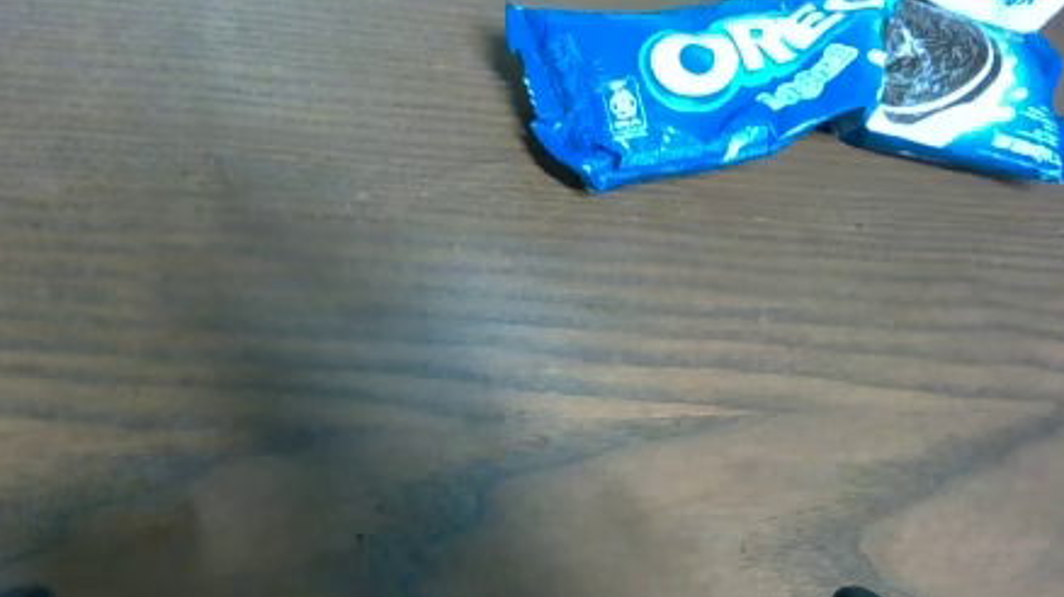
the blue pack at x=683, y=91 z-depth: 0.22 m
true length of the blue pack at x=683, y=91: 0.10 m
